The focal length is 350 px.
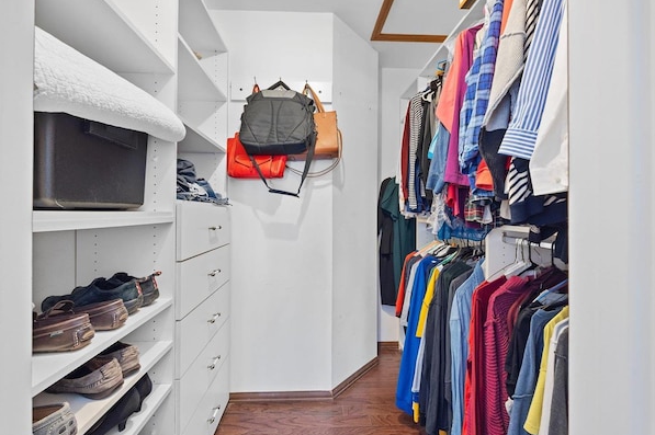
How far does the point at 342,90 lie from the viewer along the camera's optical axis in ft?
7.06

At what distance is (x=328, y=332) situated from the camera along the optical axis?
2.06 meters

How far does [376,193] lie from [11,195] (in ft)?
7.32

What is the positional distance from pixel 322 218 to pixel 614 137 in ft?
5.81

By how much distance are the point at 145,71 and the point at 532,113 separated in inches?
44.3

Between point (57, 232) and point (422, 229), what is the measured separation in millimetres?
1868

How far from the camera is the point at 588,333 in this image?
35 centimetres

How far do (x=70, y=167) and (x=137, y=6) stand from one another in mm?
721

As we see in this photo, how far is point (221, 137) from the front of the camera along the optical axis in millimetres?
1944

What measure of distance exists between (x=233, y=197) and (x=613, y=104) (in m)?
1.87

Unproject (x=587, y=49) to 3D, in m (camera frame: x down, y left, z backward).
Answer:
(-0.16, -0.24, -0.33)

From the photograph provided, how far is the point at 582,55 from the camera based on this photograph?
1.12 ft

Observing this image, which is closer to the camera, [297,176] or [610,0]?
[610,0]

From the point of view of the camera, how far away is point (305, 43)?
6.66 feet

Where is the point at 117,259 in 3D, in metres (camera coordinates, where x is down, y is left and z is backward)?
(0.13, 0.67, -1.11)

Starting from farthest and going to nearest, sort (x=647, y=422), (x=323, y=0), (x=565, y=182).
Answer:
(x=323, y=0) → (x=565, y=182) → (x=647, y=422)

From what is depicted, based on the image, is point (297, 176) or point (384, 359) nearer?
point (297, 176)

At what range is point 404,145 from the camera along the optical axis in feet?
6.41

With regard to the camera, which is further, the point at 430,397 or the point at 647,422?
the point at 430,397

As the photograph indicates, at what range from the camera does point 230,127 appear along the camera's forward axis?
199cm

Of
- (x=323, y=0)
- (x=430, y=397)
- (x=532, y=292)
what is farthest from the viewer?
(x=323, y=0)

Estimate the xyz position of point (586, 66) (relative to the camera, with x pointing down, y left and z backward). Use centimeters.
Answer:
(-14, -24, -34)

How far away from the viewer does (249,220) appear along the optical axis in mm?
2013
